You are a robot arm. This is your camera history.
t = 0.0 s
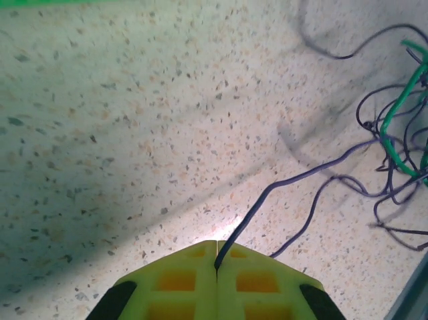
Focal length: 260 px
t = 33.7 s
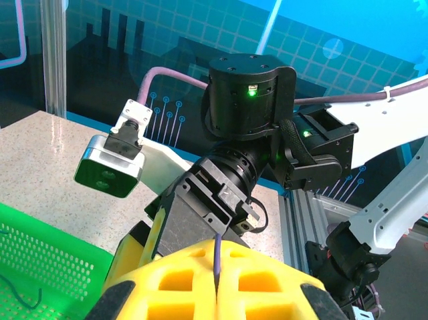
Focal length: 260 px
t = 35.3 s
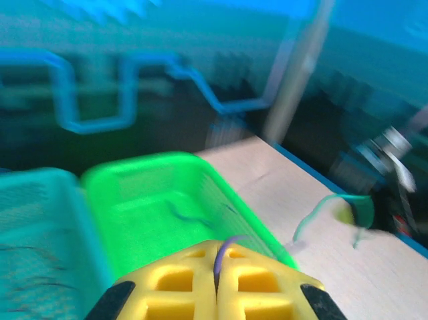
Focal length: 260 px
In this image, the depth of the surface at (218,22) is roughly fifty-seven centimetres.
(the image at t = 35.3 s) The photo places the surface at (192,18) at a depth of fifty-two centimetres.
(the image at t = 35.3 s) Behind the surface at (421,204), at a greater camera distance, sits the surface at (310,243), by twenty-eight centimetres.
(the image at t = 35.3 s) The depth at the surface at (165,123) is sixty-four centimetres.
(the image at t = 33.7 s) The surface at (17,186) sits forty-nine centimetres from the camera.
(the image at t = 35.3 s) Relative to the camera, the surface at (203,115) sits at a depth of seventy centimetres.
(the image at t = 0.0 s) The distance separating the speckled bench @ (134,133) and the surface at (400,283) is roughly twenty-six centimetres.
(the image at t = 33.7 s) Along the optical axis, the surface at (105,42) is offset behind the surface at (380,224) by twenty-six centimetres.
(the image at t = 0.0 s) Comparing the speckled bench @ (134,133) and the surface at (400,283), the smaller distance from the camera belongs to the speckled bench @ (134,133).
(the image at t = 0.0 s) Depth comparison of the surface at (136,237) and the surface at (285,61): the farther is the surface at (285,61).
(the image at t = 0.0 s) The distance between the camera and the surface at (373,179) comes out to twenty-two centimetres.
